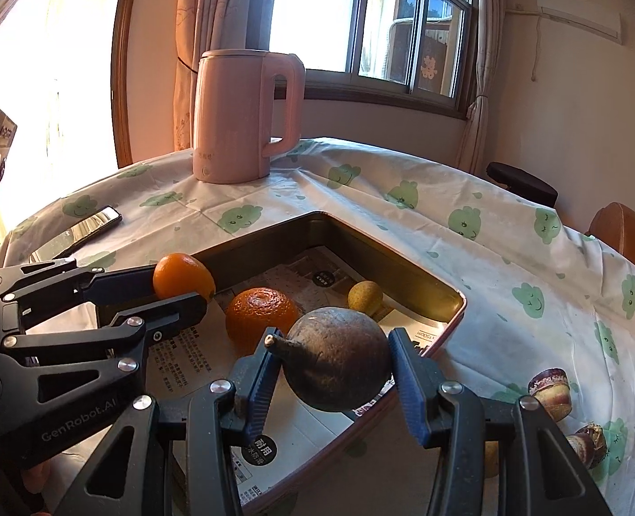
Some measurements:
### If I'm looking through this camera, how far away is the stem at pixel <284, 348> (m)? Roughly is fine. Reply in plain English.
The depth of the stem at pixel <284, 348> is 0.10 m.

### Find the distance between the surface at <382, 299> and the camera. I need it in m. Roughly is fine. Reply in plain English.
From the viewpoint of this photo, the surface at <382, 299> is 0.19 m away.

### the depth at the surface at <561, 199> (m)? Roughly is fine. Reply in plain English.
The camera is separated from the surface at <561, 199> by 1.51 m.

